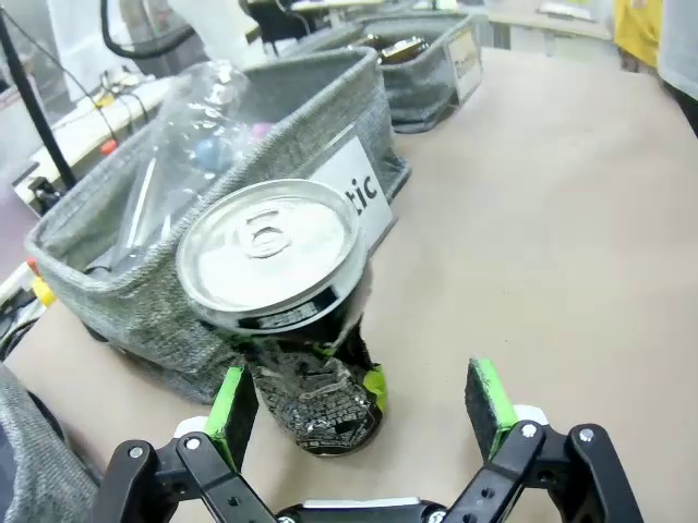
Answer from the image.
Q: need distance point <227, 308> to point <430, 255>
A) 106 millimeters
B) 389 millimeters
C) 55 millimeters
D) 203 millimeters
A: D) 203 millimeters
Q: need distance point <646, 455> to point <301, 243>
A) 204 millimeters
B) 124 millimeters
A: A) 204 millimeters
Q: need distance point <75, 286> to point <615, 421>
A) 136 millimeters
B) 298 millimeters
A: B) 298 millimeters
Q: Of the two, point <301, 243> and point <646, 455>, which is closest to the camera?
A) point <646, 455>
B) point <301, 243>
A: B) point <301, 243>
